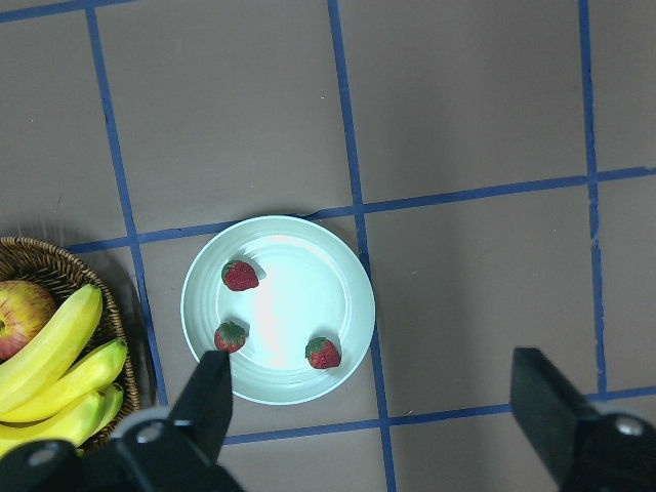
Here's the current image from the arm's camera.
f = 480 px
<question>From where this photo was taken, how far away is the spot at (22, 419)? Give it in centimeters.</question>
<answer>46.1 centimeters</answer>
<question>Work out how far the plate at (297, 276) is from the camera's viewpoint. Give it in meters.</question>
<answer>0.496 meters</answer>
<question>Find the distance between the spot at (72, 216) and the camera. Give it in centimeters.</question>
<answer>49.4 centimeters</answer>
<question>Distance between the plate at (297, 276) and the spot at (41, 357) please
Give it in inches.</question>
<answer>9.7 inches</answer>
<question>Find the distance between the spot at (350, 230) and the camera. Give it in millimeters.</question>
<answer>493 millimeters</answer>
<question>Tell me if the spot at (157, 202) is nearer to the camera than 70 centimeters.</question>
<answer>yes</answer>
